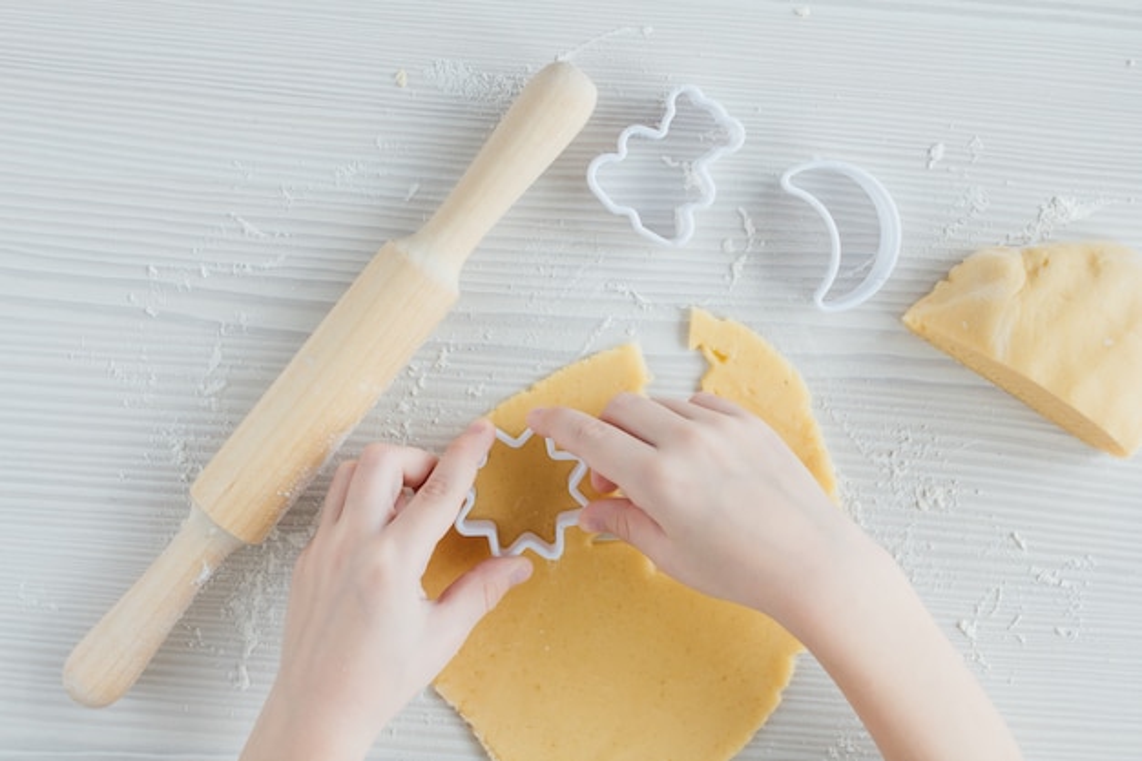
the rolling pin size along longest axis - 12.4 inches
